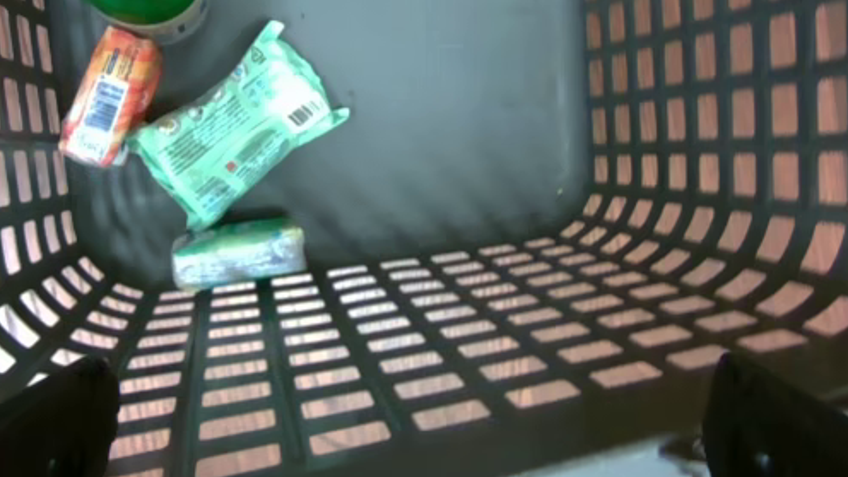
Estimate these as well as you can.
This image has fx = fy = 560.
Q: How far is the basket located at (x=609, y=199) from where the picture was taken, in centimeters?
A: 40.0 centimeters
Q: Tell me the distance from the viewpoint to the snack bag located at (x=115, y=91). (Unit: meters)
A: 0.297 meters
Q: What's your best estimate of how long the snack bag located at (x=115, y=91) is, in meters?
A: 0.072 meters
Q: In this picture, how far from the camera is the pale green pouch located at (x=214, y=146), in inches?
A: 13.3 inches
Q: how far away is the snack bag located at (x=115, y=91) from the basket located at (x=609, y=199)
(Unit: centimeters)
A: 32.7 centimeters
